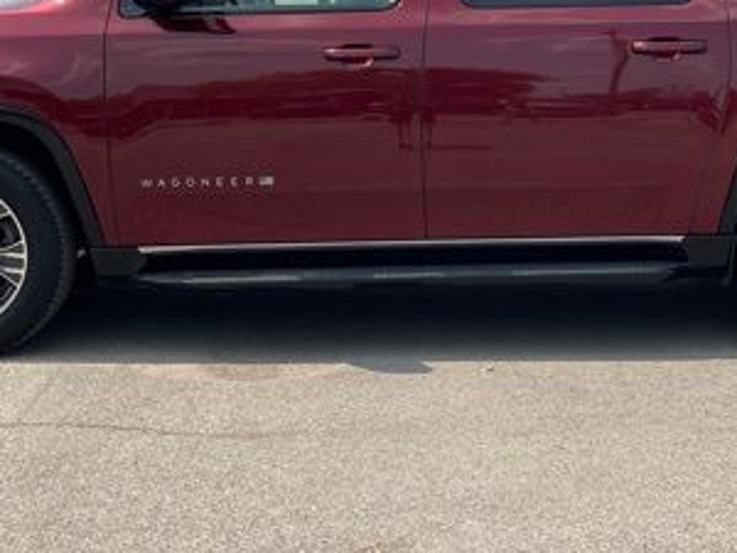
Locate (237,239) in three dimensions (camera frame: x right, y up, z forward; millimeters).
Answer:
(-517, 149, 4980)

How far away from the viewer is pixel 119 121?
4849 mm

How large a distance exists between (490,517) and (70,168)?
7.70 ft

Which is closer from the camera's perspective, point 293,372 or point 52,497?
point 52,497

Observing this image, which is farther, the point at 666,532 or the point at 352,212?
the point at 352,212

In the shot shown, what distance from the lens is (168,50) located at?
15.8 ft

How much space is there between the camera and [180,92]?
483cm

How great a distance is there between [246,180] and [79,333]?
3.97 ft

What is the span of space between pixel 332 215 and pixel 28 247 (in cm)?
119

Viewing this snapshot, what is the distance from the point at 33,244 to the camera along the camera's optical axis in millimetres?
4968

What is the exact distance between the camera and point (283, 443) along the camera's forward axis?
4.07 m

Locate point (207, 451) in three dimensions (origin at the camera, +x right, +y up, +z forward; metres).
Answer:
(-0.50, -0.54, 4.02)

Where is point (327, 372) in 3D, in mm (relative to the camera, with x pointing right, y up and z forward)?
(-152, -363, 4858)

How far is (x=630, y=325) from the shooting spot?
562cm

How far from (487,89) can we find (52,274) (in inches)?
73.0

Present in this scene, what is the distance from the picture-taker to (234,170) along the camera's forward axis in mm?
4876

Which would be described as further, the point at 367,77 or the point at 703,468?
the point at 367,77

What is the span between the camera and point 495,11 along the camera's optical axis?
15.8 ft

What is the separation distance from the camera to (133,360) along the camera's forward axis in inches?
201

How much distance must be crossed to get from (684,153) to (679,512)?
1832mm

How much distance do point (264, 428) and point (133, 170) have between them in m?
1.27
